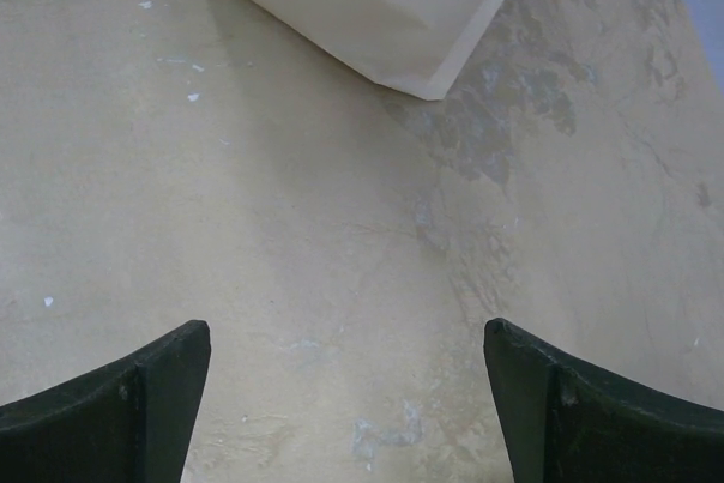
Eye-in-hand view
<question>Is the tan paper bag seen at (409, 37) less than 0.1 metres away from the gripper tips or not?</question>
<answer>no</answer>
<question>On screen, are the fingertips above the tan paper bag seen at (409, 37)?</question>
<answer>no</answer>
